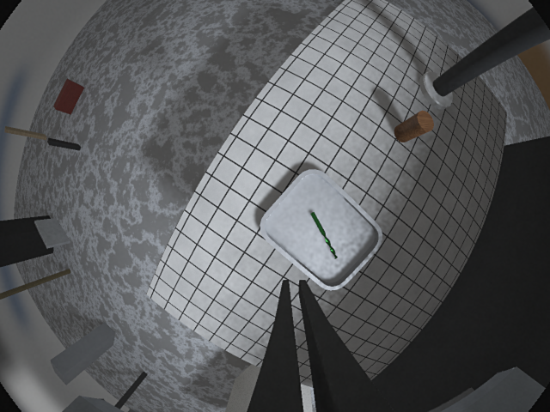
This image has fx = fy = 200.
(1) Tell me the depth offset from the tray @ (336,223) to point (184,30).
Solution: About 2.9 ft
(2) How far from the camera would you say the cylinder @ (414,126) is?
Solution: About 0.8 ft
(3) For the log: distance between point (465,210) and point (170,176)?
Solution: About 4.9 ft
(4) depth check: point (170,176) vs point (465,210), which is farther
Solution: Point (170,176)
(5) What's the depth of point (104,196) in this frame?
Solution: About 4.3 ft
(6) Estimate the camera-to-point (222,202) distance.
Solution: About 1.1 ft
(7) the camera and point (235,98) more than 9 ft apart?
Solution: No
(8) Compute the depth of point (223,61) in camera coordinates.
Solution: About 3.9 ft
